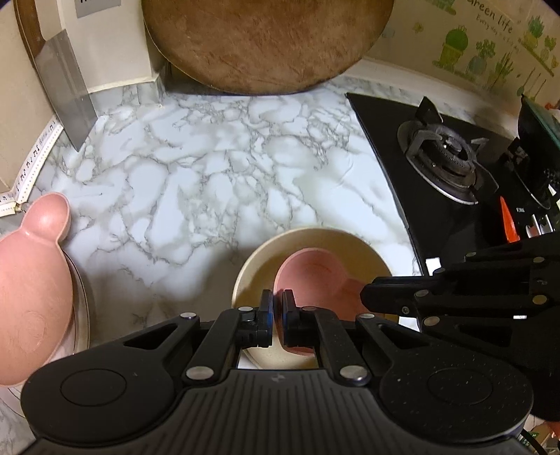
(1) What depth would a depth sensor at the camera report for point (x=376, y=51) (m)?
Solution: approximately 0.452 m
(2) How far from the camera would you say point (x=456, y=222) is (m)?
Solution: approximately 0.324 m
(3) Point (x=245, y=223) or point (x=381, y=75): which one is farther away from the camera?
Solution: point (x=381, y=75)
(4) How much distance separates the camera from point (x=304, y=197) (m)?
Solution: approximately 0.316 m
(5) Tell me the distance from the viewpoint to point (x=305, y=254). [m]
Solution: approximately 0.167 m
